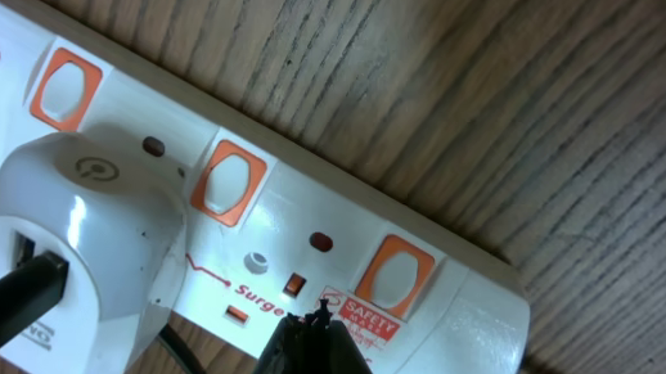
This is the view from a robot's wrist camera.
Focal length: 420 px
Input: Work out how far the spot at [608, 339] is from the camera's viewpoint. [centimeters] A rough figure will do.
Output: 14 centimeters.
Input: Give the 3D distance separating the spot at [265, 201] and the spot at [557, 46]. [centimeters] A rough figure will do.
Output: 9 centimeters.
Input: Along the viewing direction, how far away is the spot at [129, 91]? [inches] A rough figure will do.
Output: 5 inches.
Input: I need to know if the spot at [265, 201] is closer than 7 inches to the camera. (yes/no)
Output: Yes.
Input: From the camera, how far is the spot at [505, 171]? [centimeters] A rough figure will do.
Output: 12 centimeters.
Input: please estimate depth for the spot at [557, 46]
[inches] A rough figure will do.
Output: 4 inches.
